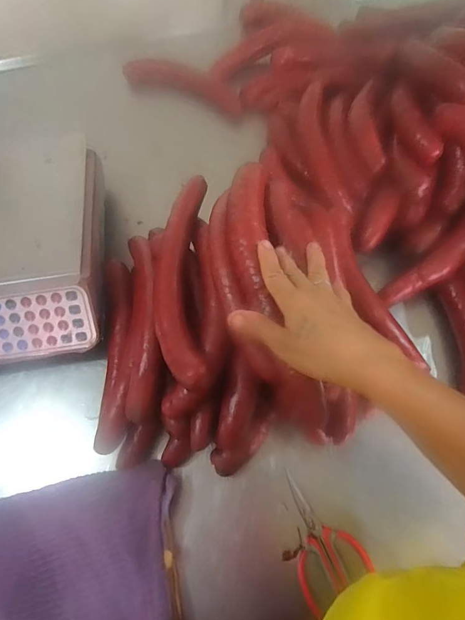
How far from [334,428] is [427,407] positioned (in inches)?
6.67

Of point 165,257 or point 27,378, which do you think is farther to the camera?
point 27,378

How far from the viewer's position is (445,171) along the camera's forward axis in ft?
1.641

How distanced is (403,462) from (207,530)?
0.799ft

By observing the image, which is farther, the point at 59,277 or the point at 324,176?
the point at 324,176

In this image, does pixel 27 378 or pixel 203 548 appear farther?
pixel 27 378

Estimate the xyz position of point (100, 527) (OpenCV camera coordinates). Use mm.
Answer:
(-150, 247, 408)

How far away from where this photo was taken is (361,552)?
1.303 ft

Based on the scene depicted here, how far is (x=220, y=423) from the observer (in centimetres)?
37.9

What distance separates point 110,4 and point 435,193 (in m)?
2.124

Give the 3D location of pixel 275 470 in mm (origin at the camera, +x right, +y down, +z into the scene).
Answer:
(51, 195, 440)

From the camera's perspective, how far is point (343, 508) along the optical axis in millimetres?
421

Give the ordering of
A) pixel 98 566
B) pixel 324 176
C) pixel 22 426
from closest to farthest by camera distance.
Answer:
1. pixel 98 566
2. pixel 22 426
3. pixel 324 176

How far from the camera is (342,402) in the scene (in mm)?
419

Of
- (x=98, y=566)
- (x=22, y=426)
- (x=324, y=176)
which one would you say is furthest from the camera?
(x=324, y=176)

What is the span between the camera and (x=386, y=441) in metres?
0.442

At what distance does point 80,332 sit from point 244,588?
1.160 ft

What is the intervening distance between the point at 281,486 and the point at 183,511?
120 mm

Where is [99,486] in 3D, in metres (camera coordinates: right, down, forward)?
(-0.159, 0.212, 0.429)

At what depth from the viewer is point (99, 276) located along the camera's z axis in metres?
0.509

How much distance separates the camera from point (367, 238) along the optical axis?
0.528 m

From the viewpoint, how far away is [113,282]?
517 mm

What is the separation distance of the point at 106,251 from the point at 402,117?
47.2 centimetres
